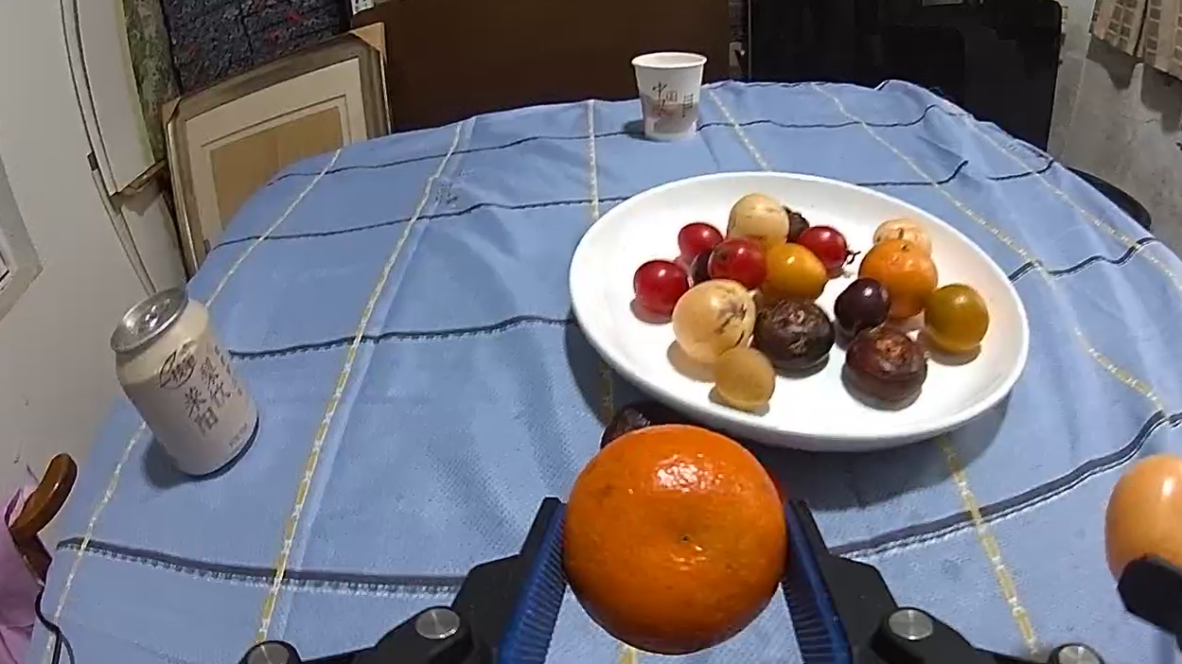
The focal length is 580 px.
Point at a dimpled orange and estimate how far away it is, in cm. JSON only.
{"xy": [675, 537], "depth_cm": 9.8}
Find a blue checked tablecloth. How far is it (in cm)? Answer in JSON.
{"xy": [396, 335], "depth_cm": 32.7}
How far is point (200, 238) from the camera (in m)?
1.11
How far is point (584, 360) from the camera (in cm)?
30.6
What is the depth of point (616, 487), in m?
0.10
